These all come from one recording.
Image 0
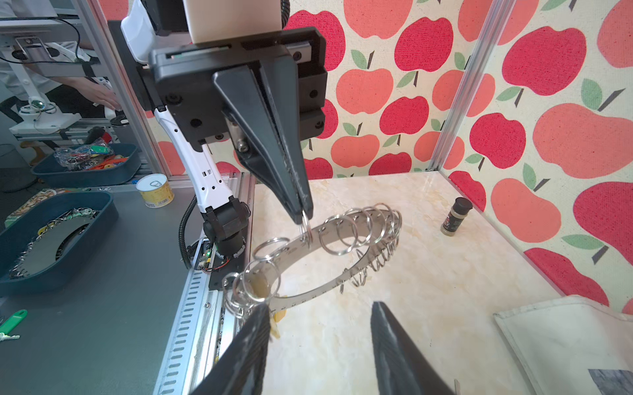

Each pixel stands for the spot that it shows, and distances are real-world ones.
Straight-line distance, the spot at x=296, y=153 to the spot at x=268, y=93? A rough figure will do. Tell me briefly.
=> Estimated: 34 millimetres.
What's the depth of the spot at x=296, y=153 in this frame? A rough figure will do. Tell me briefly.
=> Somewhere near 111 millimetres.
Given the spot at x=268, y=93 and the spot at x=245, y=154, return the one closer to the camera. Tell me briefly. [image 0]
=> The nearer one is the spot at x=268, y=93.
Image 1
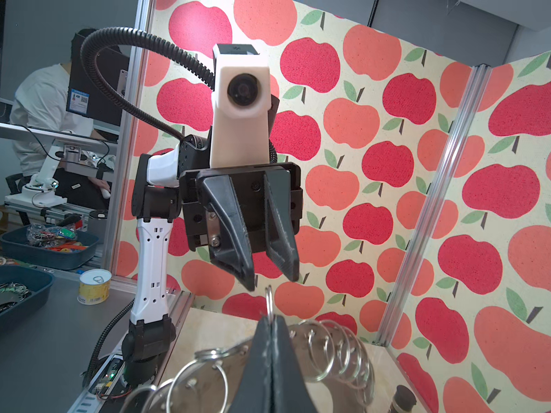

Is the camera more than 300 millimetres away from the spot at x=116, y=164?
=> yes
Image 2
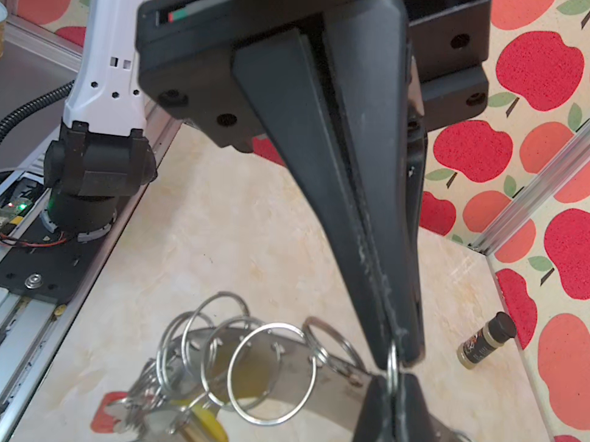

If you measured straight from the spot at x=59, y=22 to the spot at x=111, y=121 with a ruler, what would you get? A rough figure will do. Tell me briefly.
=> Around 416 millimetres, point to point.
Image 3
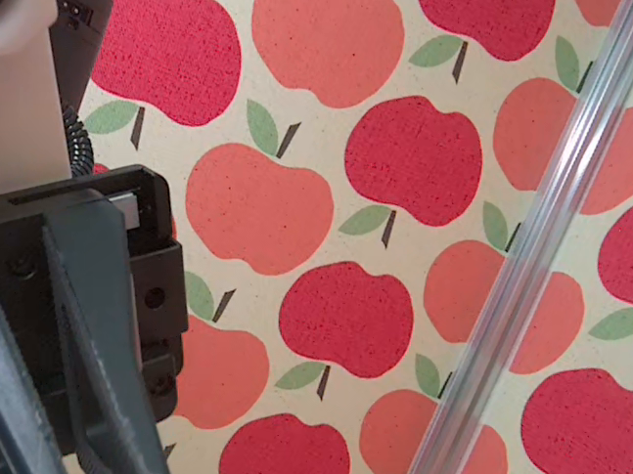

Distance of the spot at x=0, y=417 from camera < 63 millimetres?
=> no
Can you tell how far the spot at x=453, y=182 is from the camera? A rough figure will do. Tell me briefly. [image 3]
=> 909 millimetres.
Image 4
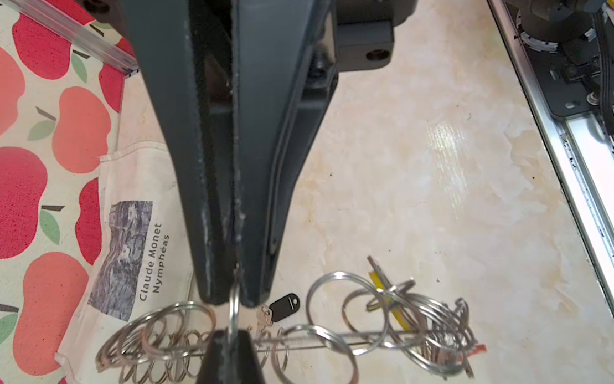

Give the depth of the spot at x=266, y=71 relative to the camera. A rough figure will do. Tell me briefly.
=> I'd estimate 82 millimetres.
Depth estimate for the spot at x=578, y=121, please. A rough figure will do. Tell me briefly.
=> 423 millimetres from the camera.
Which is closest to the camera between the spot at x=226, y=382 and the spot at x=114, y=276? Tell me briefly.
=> Going with the spot at x=226, y=382.
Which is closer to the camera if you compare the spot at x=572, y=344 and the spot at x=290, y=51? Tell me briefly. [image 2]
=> The spot at x=290, y=51 is nearer.
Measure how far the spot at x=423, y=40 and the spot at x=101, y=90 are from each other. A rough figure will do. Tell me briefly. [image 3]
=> 388 millimetres
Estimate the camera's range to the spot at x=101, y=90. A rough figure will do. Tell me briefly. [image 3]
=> I'd estimate 703 millimetres.
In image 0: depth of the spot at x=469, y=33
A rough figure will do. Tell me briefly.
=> It's about 665 millimetres away.
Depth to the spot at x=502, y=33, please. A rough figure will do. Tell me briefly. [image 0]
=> 643 millimetres from the camera.
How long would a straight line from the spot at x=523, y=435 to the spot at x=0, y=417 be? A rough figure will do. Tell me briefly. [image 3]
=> About 869 millimetres.
